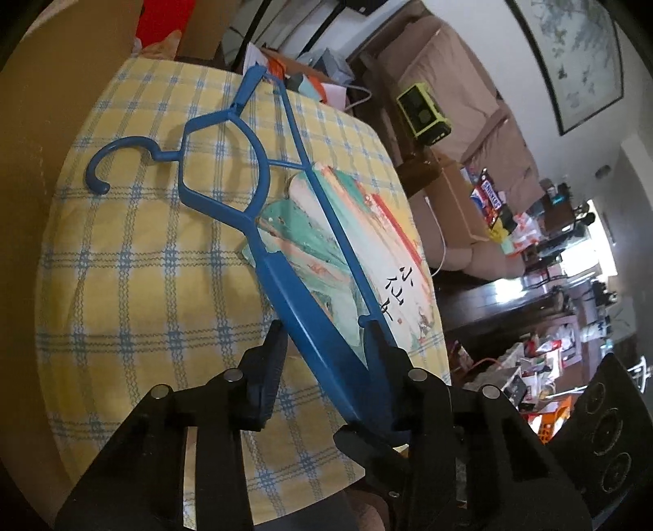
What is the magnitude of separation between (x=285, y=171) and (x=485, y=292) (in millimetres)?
2257

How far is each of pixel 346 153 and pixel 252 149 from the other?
4.61 inches

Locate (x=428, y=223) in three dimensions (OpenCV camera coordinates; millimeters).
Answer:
(321, -122, 724)

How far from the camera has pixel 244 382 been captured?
0.07 meters

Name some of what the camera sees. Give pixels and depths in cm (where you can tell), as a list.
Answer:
- blue plastic hanger (220, 204)
- yellow checked tablecloth (135, 286): 11.0 cm
- painted paper fan (379, 261): 22.8 cm

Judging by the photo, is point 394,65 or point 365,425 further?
point 394,65

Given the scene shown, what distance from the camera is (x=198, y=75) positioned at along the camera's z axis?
0.18 m

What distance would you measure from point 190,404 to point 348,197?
0.21 metres

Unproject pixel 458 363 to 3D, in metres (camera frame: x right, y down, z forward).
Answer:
(0.647, 0.486, 1.029)

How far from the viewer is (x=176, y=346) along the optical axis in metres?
0.11

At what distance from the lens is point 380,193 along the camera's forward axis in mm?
277

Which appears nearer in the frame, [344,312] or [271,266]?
[271,266]

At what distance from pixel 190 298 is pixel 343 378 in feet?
0.31

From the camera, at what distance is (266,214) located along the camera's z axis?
0.577 ft

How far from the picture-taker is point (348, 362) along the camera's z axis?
0.11 m

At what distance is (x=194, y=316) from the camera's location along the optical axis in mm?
126

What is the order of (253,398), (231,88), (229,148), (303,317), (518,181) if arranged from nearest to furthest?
(253,398) → (303,317) → (229,148) → (231,88) → (518,181)

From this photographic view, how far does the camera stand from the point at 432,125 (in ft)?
1.48
